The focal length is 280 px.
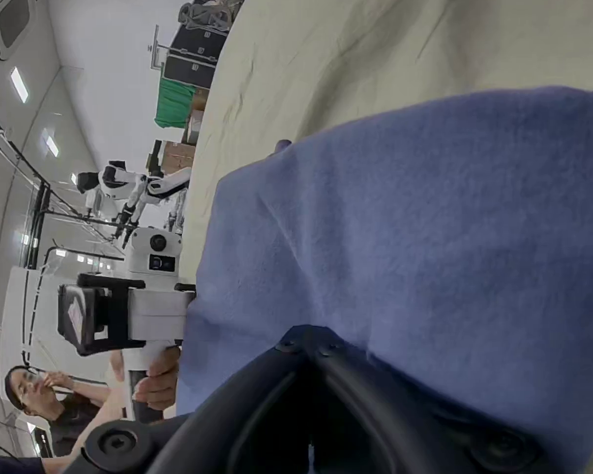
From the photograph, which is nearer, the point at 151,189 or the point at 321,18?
the point at 321,18

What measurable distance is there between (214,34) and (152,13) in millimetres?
2246

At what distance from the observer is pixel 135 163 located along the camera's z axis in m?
11.060

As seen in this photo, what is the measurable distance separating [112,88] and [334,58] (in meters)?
10.485

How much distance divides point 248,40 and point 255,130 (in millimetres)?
374

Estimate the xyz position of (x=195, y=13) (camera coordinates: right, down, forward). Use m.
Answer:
(-1.391, -2.914, 2.750)

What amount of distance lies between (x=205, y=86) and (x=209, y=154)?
531.4 cm

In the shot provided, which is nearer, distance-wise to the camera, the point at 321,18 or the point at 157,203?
the point at 321,18

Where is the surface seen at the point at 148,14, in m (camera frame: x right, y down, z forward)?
(-3.710, -5.260, 4.707)

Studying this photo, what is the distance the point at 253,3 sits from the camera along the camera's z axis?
64.7 cm

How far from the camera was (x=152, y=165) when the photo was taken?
7793 millimetres

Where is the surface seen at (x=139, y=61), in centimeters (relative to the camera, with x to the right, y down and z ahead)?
(-464.7, -495.7, 622.4)

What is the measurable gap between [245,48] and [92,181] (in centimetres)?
252.9

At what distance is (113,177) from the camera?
2177mm

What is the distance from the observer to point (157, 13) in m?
4.741

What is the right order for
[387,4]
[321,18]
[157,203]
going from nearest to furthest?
[387,4] < [321,18] < [157,203]

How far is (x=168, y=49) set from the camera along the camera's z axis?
4.008 m

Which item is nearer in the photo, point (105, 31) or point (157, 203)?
point (157, 203)

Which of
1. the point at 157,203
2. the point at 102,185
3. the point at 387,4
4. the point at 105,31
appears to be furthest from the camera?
the point at 105,31

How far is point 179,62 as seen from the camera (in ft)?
13.887

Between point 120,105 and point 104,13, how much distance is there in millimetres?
4085

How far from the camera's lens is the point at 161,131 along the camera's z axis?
9598mm

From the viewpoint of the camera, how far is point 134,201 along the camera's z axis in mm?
2199
